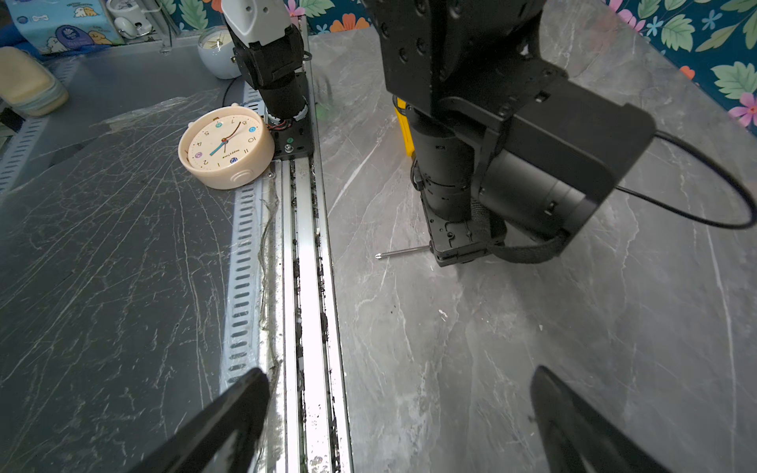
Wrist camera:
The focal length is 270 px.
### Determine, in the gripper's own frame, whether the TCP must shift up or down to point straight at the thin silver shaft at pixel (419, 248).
In the end effector's frame, the vertical direction toward the thin silver shaft at pixel (419, 248) is down.

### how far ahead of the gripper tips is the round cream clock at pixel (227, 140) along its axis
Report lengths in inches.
14.1 in from the fingertips.

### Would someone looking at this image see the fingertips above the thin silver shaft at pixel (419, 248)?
No.

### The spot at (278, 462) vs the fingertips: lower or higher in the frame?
The spot at (278, 462) is lower in the frame.

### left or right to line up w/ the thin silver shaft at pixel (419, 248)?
For the thin silver shaft at pixel (419, 248), it's right.

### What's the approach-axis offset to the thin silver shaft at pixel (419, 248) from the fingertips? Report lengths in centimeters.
Approximately 24.4 cm.

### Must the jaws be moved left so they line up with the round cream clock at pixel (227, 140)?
Yes.

